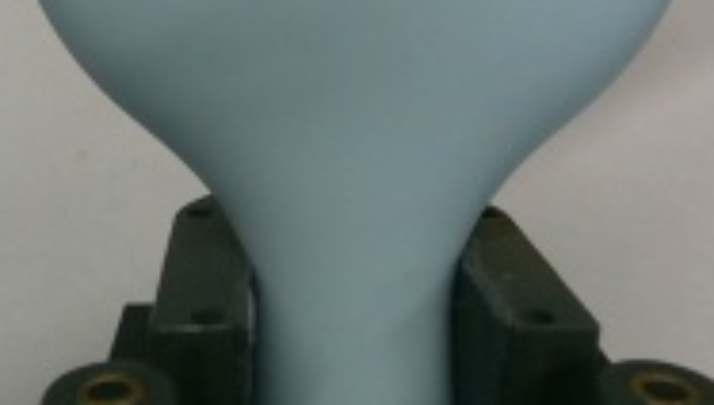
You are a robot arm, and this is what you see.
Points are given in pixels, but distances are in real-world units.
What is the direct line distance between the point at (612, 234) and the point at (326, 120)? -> 15.8 centimeters
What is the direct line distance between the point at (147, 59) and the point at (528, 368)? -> 4.5 centimeters
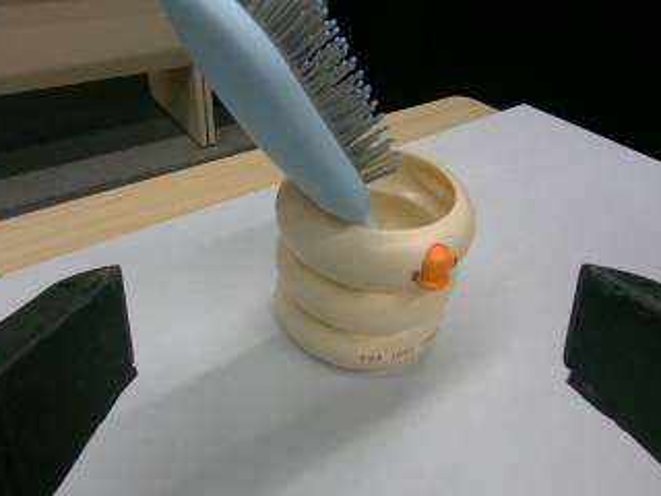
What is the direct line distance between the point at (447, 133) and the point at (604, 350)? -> 47.0 centimeters
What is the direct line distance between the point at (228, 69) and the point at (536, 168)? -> 41.8 centimeters
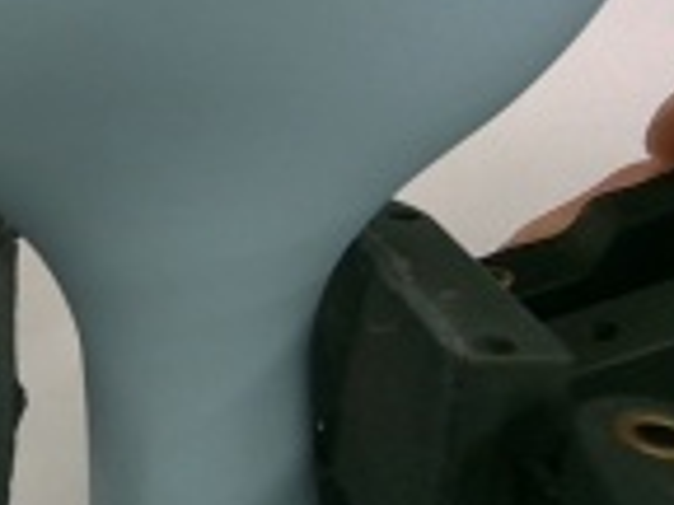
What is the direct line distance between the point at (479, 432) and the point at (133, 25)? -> 3.6 centimeters
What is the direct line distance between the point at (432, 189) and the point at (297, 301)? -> 18.0 centimeters
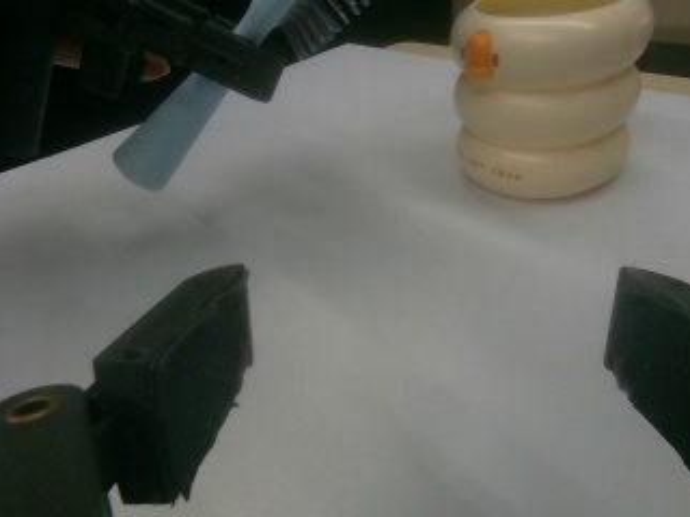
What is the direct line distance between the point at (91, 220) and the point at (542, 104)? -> 30.7 centimeters
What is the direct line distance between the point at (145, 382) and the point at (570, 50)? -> 23.0 centimeters
